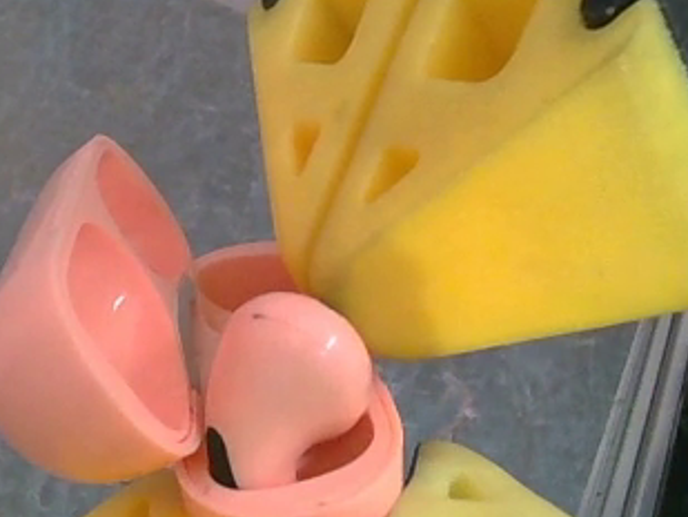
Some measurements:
From the image, the width of the pink earbud at <290, 368> is estimated at 0.6 inches.
A string stretched from the pink earbud at <290, 368> to the salmon-pink charging case at <79, 362> would measure 0.7 inches.
Seen from the camera, the salmon-pink charging case at <79, 362> lies at a depth of 2.6 inches.
